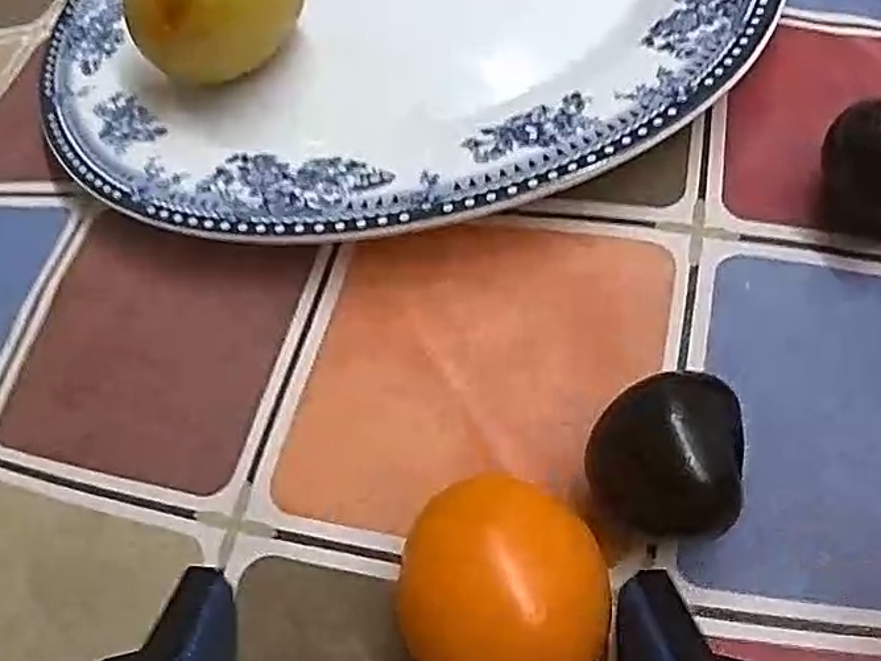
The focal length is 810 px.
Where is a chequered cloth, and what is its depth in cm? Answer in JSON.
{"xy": [172, 355], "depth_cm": 17.1}
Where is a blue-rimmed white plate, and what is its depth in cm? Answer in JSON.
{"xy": [567, 118], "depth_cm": 16.5}
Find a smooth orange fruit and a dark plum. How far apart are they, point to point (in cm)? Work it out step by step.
Smooth orange fruit: at (504, 595), depth ≈ 10.9 cm
Dark plum: at (669, 454), depth ≈ 11.7 cm
Difference in the image plane ≈ 3.2 cm
Depth difference = 11.7 − 10.9 = 0.8 cm
Straight-line distance = √(difference in the image plane² + depth difference²) = √(3.2² + 0.8²) = 3.3 cm
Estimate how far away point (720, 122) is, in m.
0.172
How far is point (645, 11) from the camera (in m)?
0.185
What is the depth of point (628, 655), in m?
0.111
